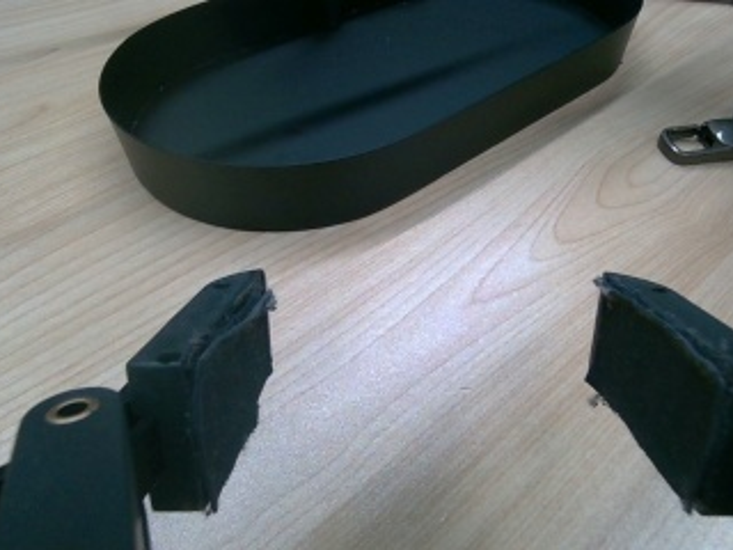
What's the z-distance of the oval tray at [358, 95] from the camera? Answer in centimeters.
approximately 25.1 centimeters
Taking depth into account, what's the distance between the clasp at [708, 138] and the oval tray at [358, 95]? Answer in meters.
approximately 0.164 meters
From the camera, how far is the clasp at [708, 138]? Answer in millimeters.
approximately 216 millimeters
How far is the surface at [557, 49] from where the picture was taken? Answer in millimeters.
approximately 283 millimeters
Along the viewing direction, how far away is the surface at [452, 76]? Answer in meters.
approximately 0.263 meters
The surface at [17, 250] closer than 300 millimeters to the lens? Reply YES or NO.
YES
